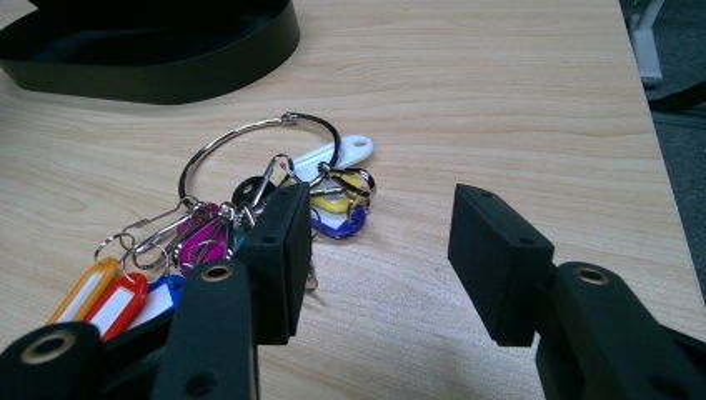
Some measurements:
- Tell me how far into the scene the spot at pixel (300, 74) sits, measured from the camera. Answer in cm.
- From where the picture was taken, the spot at pixel (300, 74) is about 26.0 centimeters away.
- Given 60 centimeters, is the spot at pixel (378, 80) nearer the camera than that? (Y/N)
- Y.
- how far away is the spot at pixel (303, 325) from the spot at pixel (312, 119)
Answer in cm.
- The real-world distance between the spot at pixel (312, 119) and the spot at pixel (303, 325) is approximately 11.9 centimeters.
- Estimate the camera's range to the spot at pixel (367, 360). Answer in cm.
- The camera is separated from the spot at pixel (367, 360) by 12.3 centimeters.
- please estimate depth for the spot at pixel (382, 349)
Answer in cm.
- From where the picture was taken, the spot at pixel (382, 349) is about 12.5 centimeters away.
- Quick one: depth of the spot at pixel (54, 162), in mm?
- The spot at pixel (54, 162) is at a depth of 231 millimeters.
